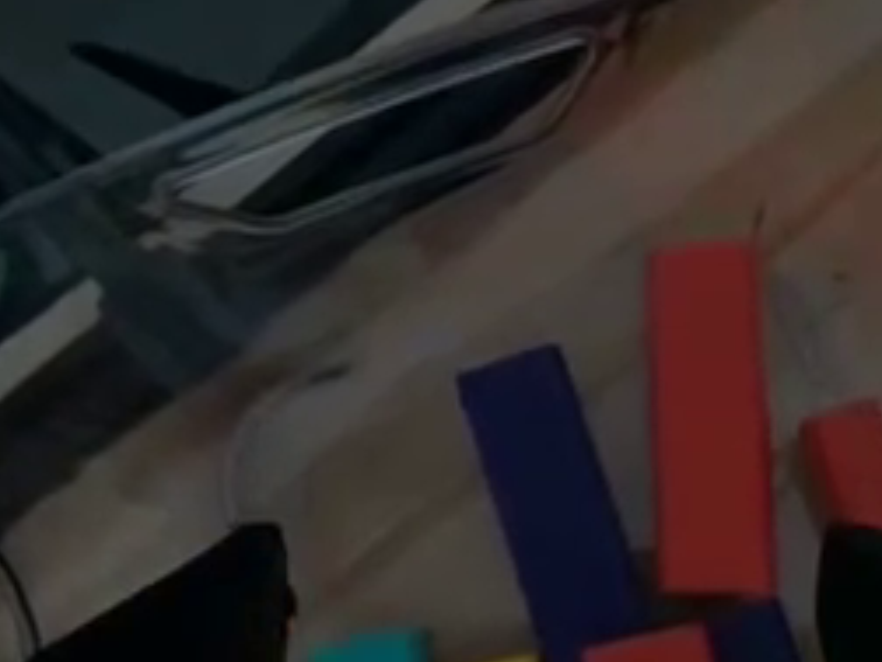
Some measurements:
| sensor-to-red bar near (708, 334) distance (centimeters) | 24 |
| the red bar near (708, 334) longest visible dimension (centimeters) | 7 |
